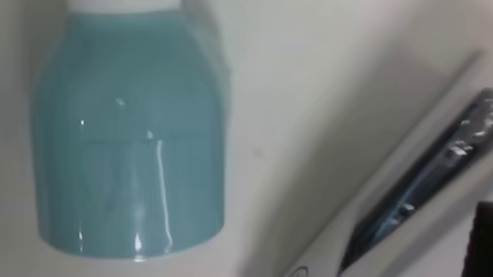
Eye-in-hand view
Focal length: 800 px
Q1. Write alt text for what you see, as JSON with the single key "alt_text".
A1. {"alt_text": "A glossy teal object with a white top on a pale surface, beside a white object with a dark, shiny recess."}

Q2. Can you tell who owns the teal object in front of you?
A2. No, the photo can't show that.

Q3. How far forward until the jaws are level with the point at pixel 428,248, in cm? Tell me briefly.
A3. Approximately 10.3 centimeters.

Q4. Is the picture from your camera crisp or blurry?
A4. Somewhat blurry.

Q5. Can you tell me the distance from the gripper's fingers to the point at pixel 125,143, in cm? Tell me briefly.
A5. 10.1 centimeters from the fingertips.

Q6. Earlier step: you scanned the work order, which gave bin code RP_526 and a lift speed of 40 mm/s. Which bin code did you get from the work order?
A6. The bin code from the work order was RP_526.

